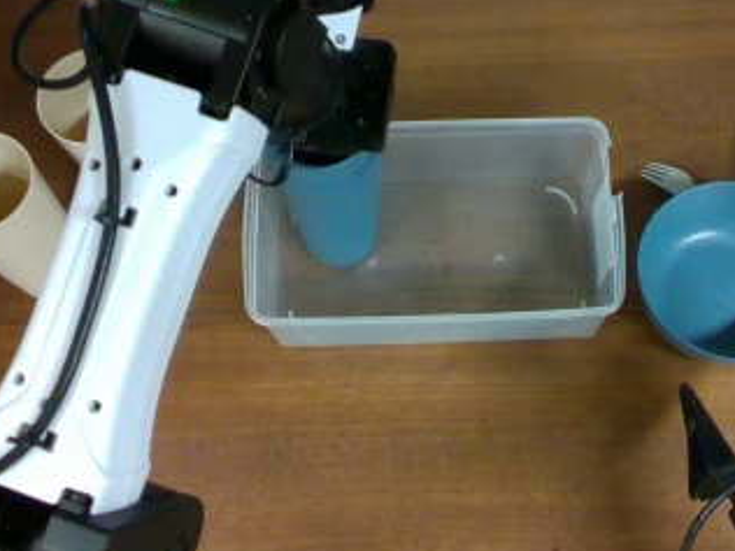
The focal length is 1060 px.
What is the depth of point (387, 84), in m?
0.61
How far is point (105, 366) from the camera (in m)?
0.43
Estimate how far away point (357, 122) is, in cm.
61.4
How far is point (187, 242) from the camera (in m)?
0.45
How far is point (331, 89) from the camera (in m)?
0.57
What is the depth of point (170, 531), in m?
0.48
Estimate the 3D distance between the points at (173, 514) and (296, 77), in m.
0.20
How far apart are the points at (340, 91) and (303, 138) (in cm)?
4.1
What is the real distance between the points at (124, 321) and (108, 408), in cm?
3.5
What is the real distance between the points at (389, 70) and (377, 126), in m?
0.03
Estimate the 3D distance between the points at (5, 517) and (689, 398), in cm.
45.0
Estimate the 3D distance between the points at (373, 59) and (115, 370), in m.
0.26
